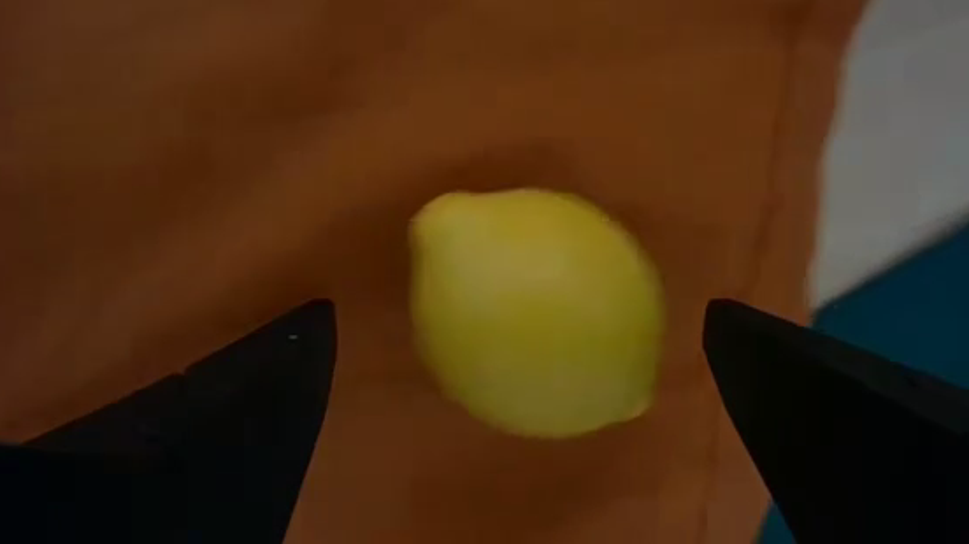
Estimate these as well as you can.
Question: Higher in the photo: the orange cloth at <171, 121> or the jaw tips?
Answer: the orange cloth at <171, 121>

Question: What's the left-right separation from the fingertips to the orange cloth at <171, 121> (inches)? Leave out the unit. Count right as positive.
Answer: -2.5

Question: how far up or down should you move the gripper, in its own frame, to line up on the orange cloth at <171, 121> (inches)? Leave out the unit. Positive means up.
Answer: 1.6

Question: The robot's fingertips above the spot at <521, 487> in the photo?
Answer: yes

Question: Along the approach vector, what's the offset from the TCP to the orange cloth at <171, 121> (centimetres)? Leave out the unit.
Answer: 0.6

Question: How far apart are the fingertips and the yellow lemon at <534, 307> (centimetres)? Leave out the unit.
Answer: 1.5

